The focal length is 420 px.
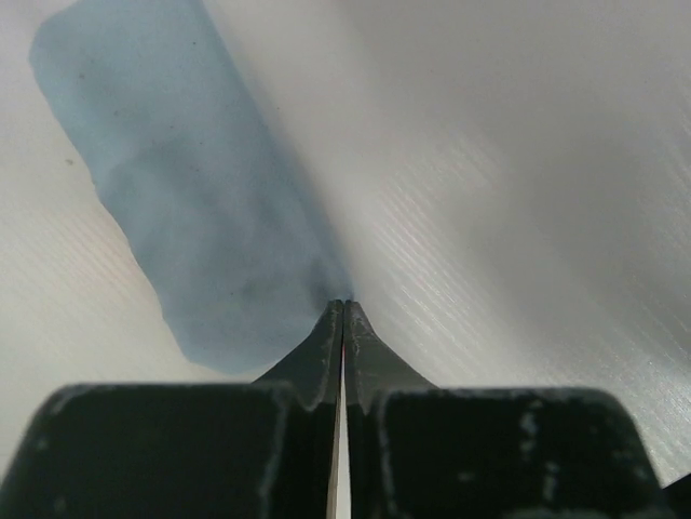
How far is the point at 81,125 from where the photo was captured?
0.147 m

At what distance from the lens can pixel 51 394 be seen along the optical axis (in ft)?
0.574

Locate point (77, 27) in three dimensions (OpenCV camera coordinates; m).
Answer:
(-0.091, -0.078, 0.139)

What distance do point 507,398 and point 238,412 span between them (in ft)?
0.071

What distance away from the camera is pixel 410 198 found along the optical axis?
0.462ft

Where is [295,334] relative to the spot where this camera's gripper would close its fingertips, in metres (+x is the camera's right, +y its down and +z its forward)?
(-0.018, 0.009, 0.007)

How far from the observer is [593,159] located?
132 millimetres

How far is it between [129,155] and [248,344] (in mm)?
80

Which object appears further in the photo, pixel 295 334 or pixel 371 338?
pixel 295 334

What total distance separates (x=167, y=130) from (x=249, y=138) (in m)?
0.029

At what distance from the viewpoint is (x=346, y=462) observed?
0.094 m

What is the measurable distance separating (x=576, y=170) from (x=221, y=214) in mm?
119

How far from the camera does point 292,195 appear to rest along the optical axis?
0.145 m

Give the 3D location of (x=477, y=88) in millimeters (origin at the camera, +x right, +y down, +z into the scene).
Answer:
(40, -54, 131)

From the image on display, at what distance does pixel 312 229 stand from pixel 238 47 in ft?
0.209

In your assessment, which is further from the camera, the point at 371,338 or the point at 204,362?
the point at 204,362

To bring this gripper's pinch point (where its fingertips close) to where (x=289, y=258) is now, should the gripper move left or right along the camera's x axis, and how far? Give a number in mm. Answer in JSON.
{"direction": "left", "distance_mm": 19}

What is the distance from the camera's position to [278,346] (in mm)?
159

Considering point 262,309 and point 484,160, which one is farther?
point 262,309

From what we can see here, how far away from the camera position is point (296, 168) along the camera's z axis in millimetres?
142

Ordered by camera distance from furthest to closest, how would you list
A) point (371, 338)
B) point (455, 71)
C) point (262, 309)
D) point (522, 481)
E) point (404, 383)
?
point (262, 309) > point (455, 71) > point (371, 338) > point (404, 383) > point (522, 481)

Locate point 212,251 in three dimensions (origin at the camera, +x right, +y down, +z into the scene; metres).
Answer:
(-0.050, -0.004, 0.152)

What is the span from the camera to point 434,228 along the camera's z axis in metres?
0.142

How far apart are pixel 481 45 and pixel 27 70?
0.152m

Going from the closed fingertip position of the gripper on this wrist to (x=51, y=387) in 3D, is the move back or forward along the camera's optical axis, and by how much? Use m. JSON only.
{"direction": "forward", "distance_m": 0.025}

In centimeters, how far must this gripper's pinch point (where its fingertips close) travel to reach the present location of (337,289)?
0.9

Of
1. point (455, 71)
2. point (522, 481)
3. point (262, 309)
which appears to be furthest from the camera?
point (262, 309)
